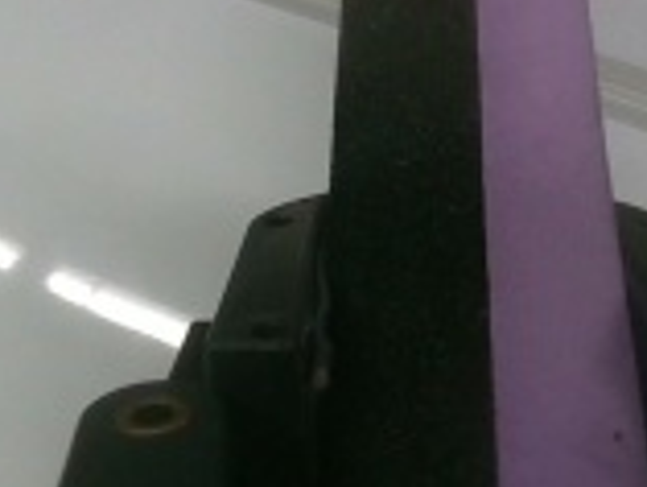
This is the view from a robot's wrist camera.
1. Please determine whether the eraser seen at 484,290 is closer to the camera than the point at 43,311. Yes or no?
yes
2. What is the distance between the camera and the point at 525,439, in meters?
approximately 0.079m
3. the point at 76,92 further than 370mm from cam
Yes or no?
no
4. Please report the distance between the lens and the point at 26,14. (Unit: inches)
approximately 8.5in
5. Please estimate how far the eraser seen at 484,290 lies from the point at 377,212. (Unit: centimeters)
approximately 1.4cm
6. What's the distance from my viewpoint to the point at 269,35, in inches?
approximately 8.5in
